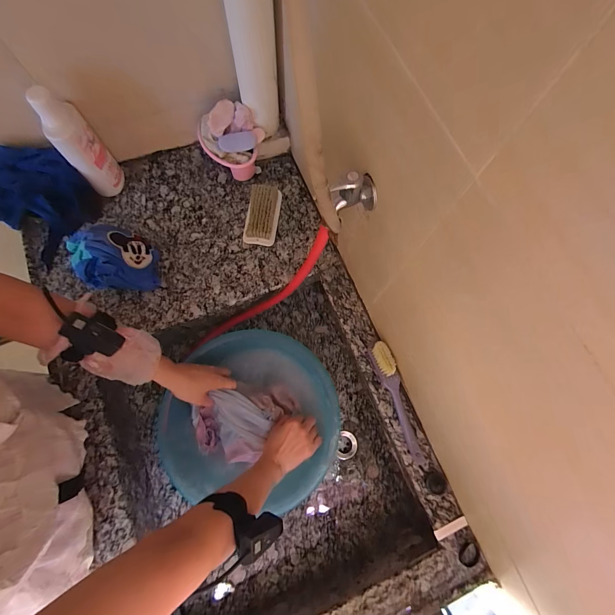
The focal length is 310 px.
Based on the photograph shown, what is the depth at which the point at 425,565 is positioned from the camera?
52.2 centimetres

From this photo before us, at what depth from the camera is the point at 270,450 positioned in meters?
0.58

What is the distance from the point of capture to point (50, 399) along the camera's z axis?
1.612 ft

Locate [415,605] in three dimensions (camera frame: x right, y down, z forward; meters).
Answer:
(0.175, 0.484, 0.506)

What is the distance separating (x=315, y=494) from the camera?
69.9 cm

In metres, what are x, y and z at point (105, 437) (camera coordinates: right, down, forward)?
(-0.359, 0.231, 0.554)

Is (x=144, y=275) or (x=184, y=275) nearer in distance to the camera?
(x=144, y=275)

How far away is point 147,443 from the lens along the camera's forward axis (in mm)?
699

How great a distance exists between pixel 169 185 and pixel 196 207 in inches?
3.35

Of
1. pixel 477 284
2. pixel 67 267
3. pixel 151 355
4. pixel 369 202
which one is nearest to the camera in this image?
pixel 477 284

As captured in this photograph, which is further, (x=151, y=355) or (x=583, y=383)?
(x=151, y=355)

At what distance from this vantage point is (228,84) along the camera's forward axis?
636 millimetres

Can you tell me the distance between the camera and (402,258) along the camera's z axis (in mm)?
414

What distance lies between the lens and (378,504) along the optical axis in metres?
0.69

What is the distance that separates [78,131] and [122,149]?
0.409 ft

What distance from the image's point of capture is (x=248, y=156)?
0.66m

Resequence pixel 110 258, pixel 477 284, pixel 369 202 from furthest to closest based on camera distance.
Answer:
pixel 110 258
pixel 369 202
pixel 477 284

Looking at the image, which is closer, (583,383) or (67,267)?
(583,383)

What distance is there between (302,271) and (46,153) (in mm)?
524

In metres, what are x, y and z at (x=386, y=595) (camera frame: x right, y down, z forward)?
(0.130, 0.473, 0.512)

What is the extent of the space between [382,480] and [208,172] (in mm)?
805

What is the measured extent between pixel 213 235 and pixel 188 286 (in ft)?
0.41

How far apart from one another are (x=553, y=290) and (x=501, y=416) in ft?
0.58
